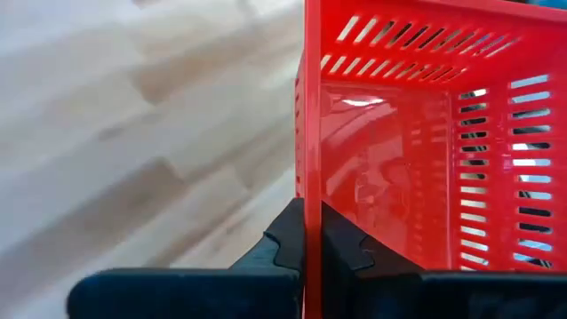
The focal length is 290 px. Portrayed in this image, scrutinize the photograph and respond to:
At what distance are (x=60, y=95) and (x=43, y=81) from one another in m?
0.016

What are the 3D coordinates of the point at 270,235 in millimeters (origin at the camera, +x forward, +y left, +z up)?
(74, 3, -20)

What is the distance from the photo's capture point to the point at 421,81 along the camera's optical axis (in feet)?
0.668

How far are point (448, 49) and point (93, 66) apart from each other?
11.06 inches

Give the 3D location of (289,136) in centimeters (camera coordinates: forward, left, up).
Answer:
(33.3, -0.7, 2.7)

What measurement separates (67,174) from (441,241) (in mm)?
299

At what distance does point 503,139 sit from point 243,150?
22.2 centimetres

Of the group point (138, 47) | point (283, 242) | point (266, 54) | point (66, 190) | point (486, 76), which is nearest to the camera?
point (283, 242)

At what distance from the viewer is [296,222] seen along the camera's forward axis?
0.082 meters

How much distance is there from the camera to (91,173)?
24.2 centimetres

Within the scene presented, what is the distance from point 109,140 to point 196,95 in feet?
0.297

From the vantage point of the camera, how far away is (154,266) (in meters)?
0.252

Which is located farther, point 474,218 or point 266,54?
point 266,54

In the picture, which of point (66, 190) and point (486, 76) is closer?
point (486, 76)

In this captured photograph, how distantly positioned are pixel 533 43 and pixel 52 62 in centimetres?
34.6

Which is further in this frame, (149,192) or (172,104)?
(172,104)

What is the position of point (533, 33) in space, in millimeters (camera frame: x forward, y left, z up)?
(150, -132, 67)

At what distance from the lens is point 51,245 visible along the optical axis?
0.730 feet

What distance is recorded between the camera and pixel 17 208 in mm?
218

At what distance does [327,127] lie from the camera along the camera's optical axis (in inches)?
7.71

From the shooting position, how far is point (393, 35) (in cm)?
15.5

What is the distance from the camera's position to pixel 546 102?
17.0cm

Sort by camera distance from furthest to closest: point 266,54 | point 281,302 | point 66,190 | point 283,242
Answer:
point 266,54, point 66,190, point 283,242, point 281,302
